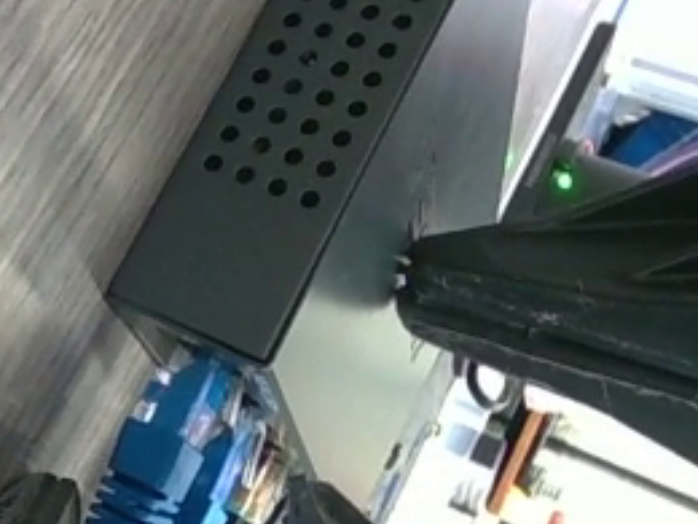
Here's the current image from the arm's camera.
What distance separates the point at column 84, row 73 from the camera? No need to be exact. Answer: Roughly 0.12 meters.
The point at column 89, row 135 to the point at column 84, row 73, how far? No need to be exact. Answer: Roughly 0.01 meters.
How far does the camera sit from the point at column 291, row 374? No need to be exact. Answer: Roughly 0.15 meters.
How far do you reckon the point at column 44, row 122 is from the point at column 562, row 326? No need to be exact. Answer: Roughly 0.10 meters.
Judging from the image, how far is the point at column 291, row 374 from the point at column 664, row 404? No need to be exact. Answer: Roughly 0.07 meters.
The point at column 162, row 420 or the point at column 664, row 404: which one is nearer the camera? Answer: The point at column 162, row 420.
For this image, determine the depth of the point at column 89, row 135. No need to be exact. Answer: Roughly 0.12 meters.
